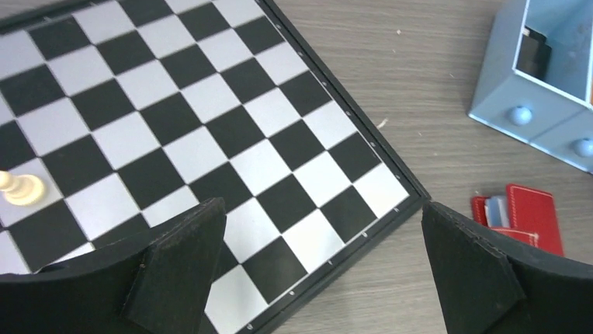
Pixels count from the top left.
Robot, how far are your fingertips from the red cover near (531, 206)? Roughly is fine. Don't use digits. Twenty-four centimetres
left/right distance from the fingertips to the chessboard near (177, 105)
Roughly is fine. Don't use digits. Left by twelve centimetres
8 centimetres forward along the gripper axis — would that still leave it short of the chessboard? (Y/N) Y
